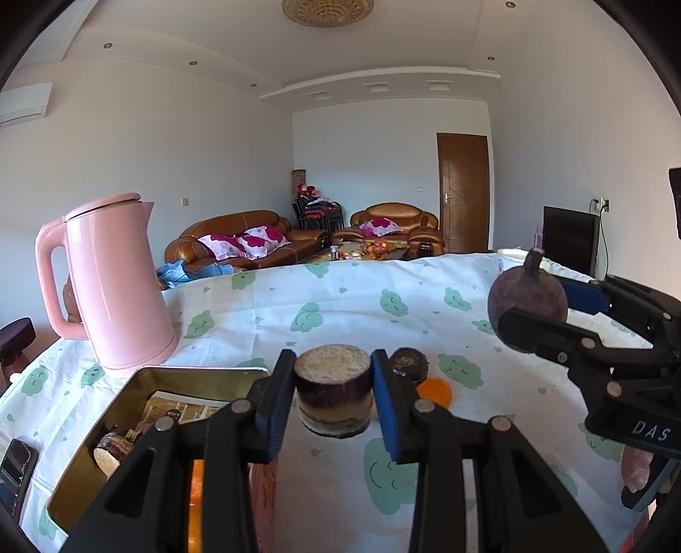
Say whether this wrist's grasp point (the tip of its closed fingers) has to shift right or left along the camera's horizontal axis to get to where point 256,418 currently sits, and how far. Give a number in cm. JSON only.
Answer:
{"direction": "left", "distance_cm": 2.4}

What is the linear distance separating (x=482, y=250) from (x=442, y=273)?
163.23 inches

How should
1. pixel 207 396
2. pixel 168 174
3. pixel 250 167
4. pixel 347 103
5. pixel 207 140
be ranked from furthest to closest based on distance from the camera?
pixel 347 103 → pixel 250 167 → pixel 207 140 → pixel 168 174 → pixel 207 396

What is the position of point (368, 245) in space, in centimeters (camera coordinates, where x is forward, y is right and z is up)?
(222.1, 30.6, 39.2)

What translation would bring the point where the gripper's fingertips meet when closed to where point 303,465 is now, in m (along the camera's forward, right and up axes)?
(0.032, -0.022, -0.096)

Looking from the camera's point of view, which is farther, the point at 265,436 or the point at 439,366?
the point at 439,366

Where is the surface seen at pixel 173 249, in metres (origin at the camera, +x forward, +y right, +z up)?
(2.182, -1.570, 0.406)

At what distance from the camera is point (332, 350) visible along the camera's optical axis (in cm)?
11.6

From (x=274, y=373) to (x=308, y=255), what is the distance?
3022mm

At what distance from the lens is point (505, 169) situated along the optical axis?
285.8 cm

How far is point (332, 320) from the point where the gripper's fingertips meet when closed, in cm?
25.2

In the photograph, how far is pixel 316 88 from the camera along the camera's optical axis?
3092 millimetres

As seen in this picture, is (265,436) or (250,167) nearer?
(265,436)

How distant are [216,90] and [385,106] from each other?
8.911 feet

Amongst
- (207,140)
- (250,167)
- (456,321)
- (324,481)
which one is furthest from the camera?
(250,167)

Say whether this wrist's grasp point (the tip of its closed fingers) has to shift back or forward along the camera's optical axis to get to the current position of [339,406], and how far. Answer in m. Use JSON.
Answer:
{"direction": "back", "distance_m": 0.032}

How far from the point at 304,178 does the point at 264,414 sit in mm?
4837

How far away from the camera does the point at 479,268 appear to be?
0.469m

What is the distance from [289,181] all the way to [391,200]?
1820 millimetres

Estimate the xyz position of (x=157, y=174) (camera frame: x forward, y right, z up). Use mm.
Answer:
(2016, -1795, 1193)

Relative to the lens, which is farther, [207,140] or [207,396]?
[207,140]

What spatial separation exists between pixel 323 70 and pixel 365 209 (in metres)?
2.295

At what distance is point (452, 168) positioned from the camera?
11.729ft

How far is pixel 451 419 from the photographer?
0.222 feet

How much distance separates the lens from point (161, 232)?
2.198 metres

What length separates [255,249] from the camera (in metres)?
2.561

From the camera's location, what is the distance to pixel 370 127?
375.7 cm
